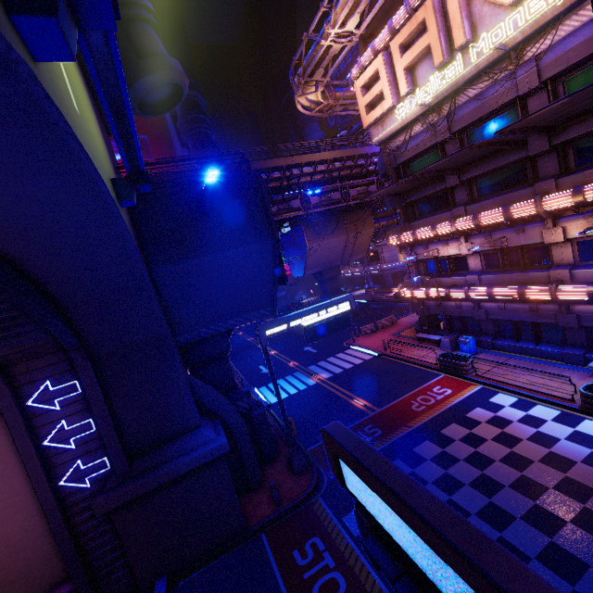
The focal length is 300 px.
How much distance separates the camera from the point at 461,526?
2.40m

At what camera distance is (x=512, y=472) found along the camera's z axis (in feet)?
36.9

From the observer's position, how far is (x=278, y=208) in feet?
97.6

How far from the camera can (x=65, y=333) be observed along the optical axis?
29.2 feet

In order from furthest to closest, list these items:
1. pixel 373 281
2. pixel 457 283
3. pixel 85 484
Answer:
pixel 373 281 > pixel 457 283 > pixel 85 484

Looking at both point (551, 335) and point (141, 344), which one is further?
point (551, 335)

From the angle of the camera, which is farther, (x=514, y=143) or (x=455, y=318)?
(x=455, y=318)

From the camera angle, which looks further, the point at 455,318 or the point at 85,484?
the point at 455,318

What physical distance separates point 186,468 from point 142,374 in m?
3.69

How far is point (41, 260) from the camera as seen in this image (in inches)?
281

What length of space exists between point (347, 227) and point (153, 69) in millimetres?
26260

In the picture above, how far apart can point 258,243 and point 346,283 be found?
5872 cm

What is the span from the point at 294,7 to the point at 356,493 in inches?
3568

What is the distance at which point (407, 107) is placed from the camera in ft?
65.3

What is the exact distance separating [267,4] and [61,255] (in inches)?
3259

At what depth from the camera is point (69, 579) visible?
10211 millimetres

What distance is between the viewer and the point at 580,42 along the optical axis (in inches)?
503

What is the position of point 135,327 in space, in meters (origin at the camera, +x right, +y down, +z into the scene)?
(-5.57, 1.07, 10.27)

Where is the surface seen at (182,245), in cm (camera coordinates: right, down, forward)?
(-418, -188, 1082)

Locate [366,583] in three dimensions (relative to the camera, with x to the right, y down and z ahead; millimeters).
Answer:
(2107, 8637, 8930)

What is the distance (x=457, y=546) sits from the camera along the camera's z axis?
227 centimetres

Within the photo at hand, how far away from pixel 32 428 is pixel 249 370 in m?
22.5

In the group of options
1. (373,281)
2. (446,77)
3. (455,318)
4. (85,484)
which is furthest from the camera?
(373,281)
